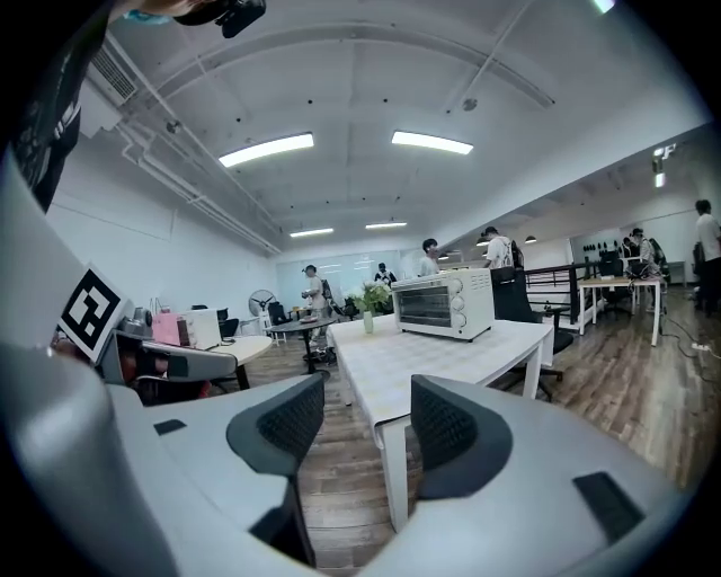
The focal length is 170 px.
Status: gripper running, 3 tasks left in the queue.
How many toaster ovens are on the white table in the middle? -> There is one toaster oven on the table.
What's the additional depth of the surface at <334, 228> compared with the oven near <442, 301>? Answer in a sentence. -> The distance from the camera to the surface at <334, 228> exceeds that to the oven near <442, 301> by 5.94m.
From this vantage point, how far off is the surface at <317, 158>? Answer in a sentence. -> From where the picture was taken, the surface at <317, 158> is about 3.41m away.
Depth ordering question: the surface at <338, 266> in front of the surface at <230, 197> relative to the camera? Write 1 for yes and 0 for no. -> 0
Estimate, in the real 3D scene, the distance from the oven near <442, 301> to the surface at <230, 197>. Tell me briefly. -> Straight-line distance, the oven near <442, 301> to the surface at <230, 197>: 5.41m.
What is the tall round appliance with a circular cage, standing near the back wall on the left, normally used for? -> It is a fan, which is normally used to move air and cool a room.
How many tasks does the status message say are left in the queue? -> The status message says 3 tasks are left.
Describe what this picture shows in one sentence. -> A wide-angle view past a gripper's two jaws shows a bright workspace with a wooden-look floor, a toaster oven on a white table, other desks, and several people in the background.
